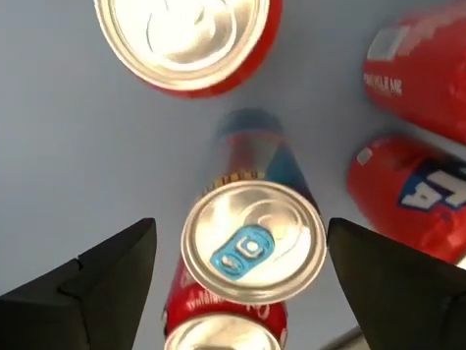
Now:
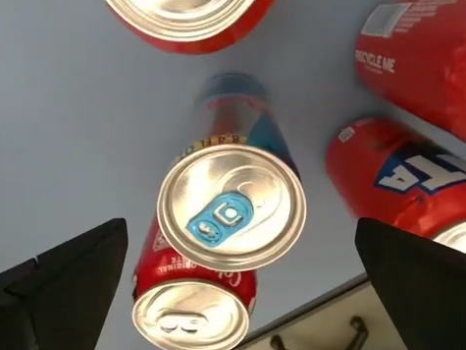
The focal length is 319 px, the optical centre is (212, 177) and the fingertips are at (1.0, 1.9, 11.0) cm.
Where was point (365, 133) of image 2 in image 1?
[383, 153]
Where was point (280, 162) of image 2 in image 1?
[297, 195]
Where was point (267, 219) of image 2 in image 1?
[288, 251]
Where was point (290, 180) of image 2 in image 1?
[309, 211]
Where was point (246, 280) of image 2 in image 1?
[275, 312]
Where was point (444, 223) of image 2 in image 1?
out of view
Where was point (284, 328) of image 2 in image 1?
out of view
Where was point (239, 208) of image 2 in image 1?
[260, 241]
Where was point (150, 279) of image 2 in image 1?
[180, 315]
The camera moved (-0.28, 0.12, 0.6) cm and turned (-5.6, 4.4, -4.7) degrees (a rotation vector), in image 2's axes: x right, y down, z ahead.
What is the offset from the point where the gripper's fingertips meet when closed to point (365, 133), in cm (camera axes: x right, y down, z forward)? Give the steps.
In image 1: (383, 153)
Lens distortion: small
With the camera's turn undone = (383, 153) rotated by (5.6, -4.4, 4.7) degrees = (357, 136)
Disparity in x = 357 - 365 = -8 px, too small to triangulate
Depth ≈ 20.9 cm
Right of the camera = (x - centre x) * depth / focal length = (365 - 212) * 20.9 / 319 = 10.0 cm
Down from the camera = (y - centre y) * depth / focal length = (133 - 177) * 20.9 / 319 = -2.9 cm
Offset = (right, down, depth) - fingertips = (10.0, -2.9, 20.9) - (1.0, 1.9, 11.0) = (9.0, -4.8, 9.9) cm
Between the fingers? no
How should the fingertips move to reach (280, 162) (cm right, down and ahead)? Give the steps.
In image 1: (297, 195)
Lens distortion: small
With the camera's turn undone = (297, 195) rotated by (5.6, -4.4, 4.7) degrees = (271, 170)
Disparity in x = 271 - 280 = -9 px, too small to triangulate
Depth ≈ 10.8 cm
Right of the camera = (x - centre x) * depth / focal length = (280 - 212) * 10.8 / 319 = 2.3 cm
Down from the camera = (y - centre y) * depth / focal length = (162 - 177) * 10.8 / 319 = -0.5 cm
Offset = (right, down, depth) - fingertips = (2.3, -0.5, 10.8) - (1.0, 1.9, 11.0) = (1.3, -2.4, -0.2) cm
Between the fingers? no
